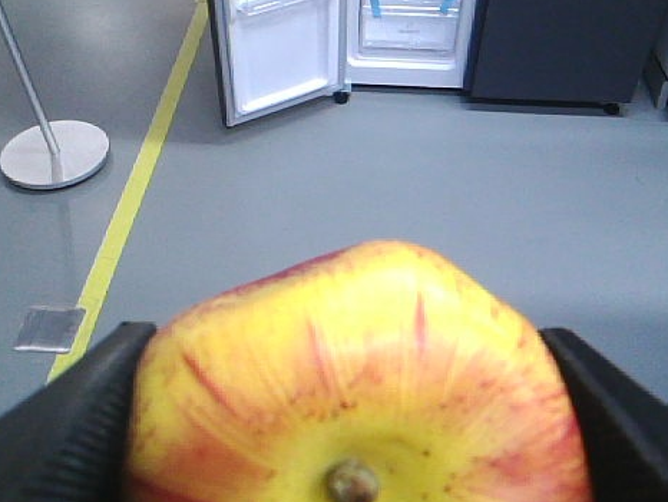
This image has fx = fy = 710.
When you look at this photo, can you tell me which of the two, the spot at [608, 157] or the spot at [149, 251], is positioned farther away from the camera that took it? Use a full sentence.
Depth comparison of the spot at [608, 157] and the spot at [149, 251]: the farther is the spot at [608, 157].
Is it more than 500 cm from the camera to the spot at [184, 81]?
no
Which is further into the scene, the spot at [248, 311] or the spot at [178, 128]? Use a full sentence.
Between the spot at [248, 311] and the spot at [178, 128], the object deeper in the scene is the spot at [178, 128].
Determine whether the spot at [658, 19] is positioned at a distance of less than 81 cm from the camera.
no
